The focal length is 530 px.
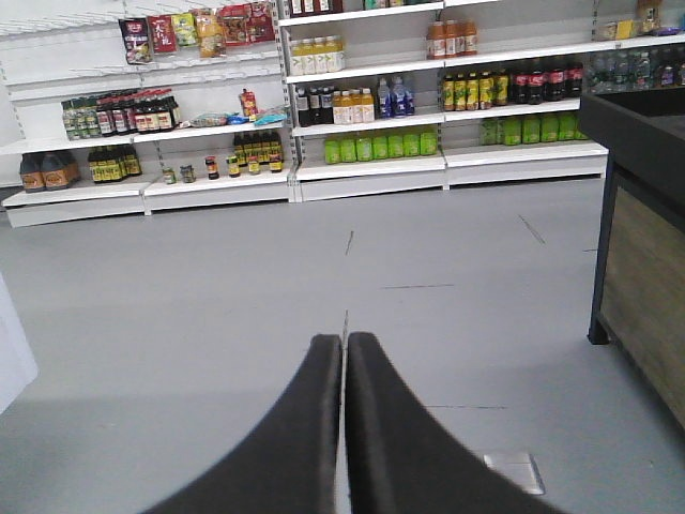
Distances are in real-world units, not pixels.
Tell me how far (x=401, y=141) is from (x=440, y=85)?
408 mm

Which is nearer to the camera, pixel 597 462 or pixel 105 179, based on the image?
pixel 597 462

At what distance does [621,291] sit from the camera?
1.415m

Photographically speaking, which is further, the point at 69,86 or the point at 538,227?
the point at 69,86

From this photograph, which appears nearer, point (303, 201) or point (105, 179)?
point (303, 201)

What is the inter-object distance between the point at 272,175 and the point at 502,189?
1354 mm

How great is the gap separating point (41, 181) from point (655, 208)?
339.6 centimetres

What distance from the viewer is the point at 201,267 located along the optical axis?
8.005 feet

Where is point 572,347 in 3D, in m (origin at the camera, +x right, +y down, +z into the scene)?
(0.700, 0.321, 1.611)

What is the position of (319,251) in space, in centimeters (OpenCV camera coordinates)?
(-10.0, 4.6, 247.2)

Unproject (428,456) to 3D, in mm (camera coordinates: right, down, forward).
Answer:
(12, 29, 72)

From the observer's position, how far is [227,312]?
2.029 meters

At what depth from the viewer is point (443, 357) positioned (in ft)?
5.357

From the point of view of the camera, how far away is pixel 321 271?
2.280m

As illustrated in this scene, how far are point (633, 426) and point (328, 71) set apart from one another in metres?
2.320

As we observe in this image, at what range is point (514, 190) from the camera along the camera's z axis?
297.3 cm

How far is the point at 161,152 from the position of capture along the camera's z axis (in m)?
3.482

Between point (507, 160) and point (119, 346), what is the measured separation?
87.62 inches

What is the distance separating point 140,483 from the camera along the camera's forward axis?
1.296m

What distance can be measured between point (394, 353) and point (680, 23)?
8.887 ft

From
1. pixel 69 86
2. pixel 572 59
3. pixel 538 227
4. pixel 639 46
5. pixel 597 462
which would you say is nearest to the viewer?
pixel 597 462

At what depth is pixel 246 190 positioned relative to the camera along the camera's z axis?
10.383 feet

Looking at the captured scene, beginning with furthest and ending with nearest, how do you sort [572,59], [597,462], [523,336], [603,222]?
[572,59] → [523,336] → [603,222] → [597,462]
